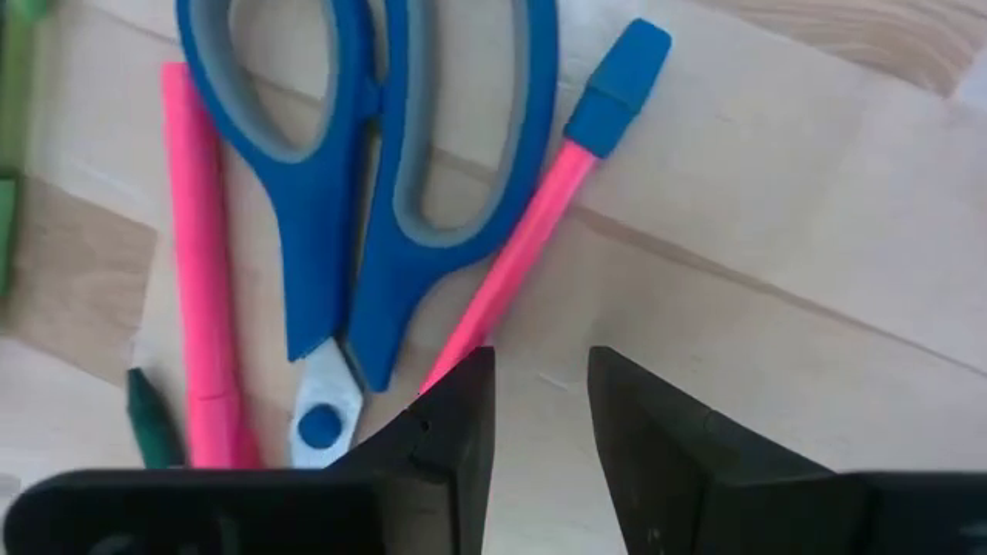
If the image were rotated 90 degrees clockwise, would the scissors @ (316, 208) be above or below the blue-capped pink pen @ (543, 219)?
above
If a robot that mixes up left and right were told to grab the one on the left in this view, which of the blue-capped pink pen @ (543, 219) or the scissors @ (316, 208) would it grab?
the blue-capped pink pen
